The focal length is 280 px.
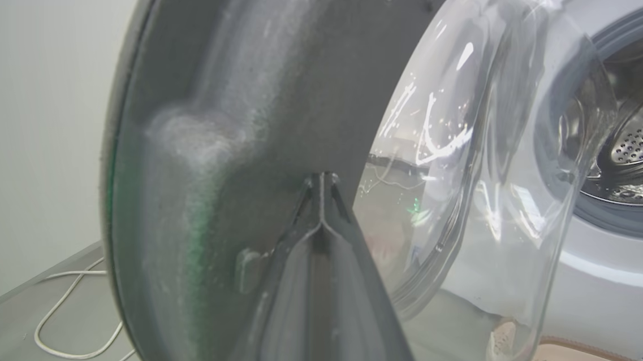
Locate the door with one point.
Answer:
(238, 111)

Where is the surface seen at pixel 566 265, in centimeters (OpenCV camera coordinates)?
(42.6, 14.9, 46.8)

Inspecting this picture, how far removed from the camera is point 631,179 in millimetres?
398

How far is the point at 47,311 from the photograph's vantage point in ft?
2.244

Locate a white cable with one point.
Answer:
[44, 320]

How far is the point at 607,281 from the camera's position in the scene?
44.5 cm

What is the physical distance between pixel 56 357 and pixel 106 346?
0.347 ft

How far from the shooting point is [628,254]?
1.391 ft

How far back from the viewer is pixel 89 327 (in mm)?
642

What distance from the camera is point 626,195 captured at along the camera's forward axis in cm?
41.1

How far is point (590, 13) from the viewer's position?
0.321 meters

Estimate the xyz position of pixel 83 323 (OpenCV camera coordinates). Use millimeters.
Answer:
(-554, 336, 650)

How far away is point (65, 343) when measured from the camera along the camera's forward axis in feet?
2.008
